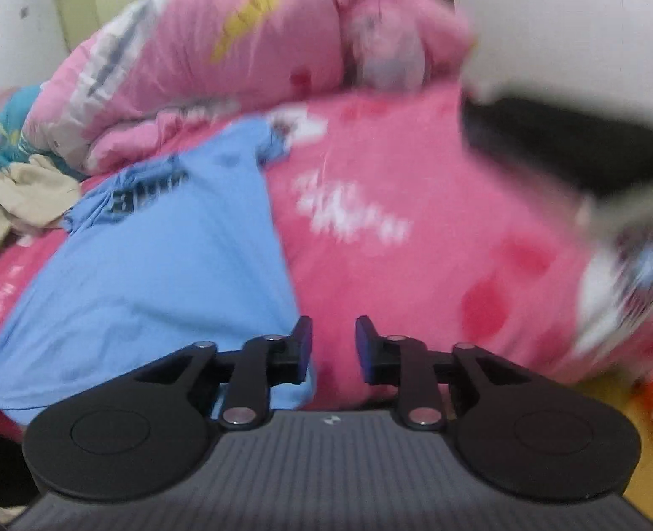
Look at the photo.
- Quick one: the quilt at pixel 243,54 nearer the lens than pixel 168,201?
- No
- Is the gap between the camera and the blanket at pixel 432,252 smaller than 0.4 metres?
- Yes
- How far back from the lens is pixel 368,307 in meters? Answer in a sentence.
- The distance from the camera to pixel 368,307 is 0.220 metres.
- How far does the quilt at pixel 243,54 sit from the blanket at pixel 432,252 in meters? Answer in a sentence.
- The segment joining the blanket at pixel 432,252 and the quilt at pixel 243,54 has a length of 0.568 metres.
